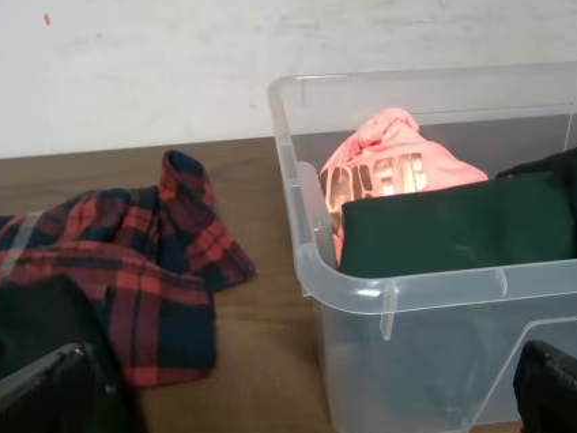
How far apart sideways are the gripper tips and the plaid cloth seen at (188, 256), and in what direction?
A) right 0.091 metres B) left 0.091 metres
B
Identify whether the dark garment seen at (497, 222) is left or right of the gripper in the image.
A) left B) right
B
How far does the pink garment seen at (384, 162) sit to either side of the jaws?
A) left 0.074 metres B) right 0.074 metres
B
